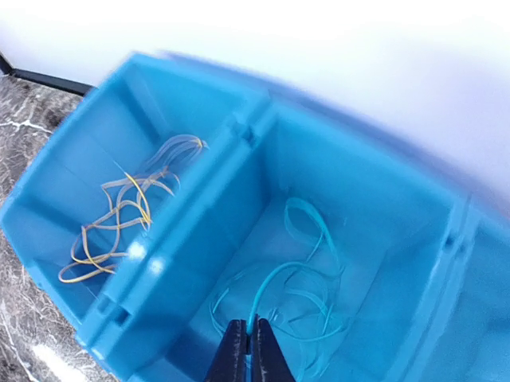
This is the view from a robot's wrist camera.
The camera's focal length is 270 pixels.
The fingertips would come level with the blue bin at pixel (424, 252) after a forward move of 5.6 centimetres.
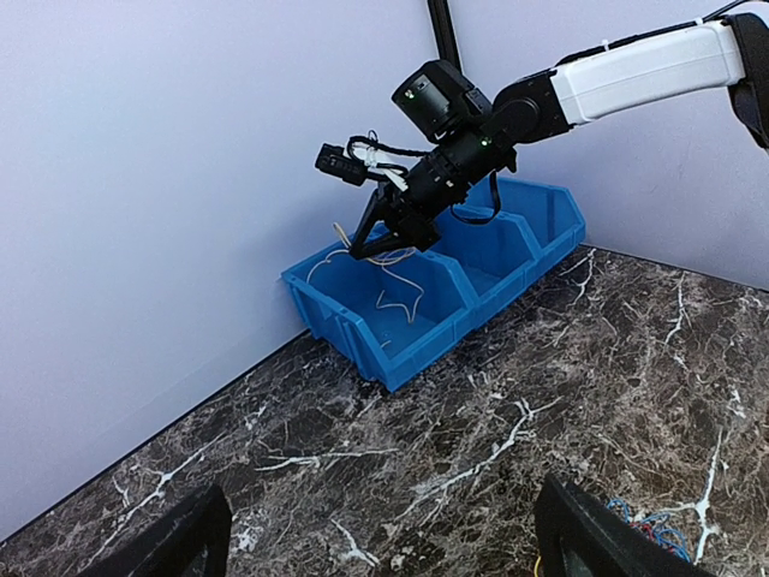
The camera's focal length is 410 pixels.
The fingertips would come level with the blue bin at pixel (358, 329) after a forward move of 33.7 centimetres.
